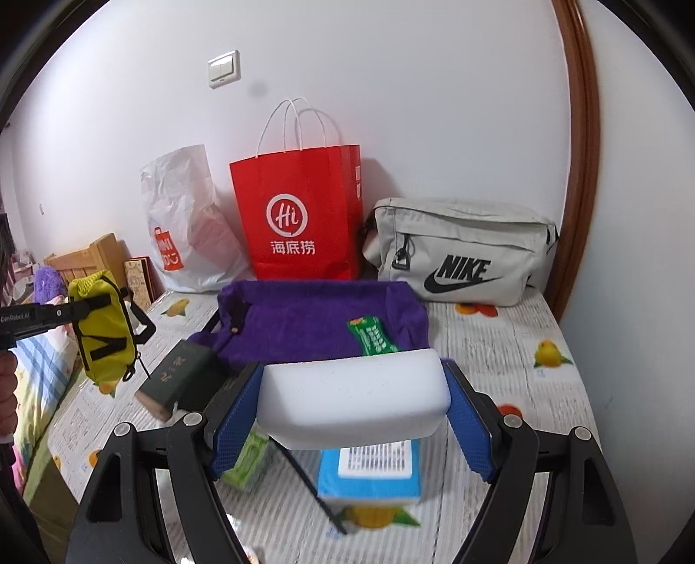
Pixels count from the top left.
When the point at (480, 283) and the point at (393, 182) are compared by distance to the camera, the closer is the point at (480, 283).
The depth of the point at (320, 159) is 15.8 in.
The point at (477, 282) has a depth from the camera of 16.9 in.
